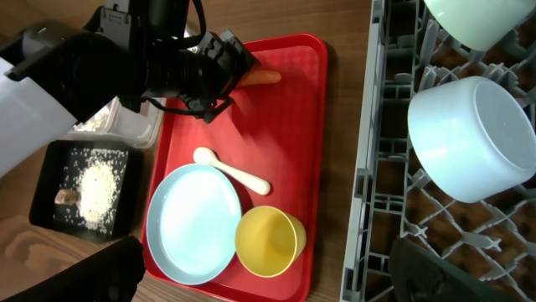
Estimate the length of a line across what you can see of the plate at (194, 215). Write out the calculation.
Real size ≈ 18.4 cm
Opposite edges: (182, 282), (203, 164)
Size in the image = √((203 - 182)² + (282 - 164)²) = 120 px
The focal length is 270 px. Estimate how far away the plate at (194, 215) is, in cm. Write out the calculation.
Distance = focal length × real size / size in the image = 270 × 18.4 / 120 = 41.4 cm
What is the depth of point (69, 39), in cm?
19.3
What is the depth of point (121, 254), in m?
0.081
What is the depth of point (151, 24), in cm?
24.9
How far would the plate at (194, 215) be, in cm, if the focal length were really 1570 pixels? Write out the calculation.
Distance = focal length × real size / size in the image = 1570 × 18.4 / 120 = 240.7 cm
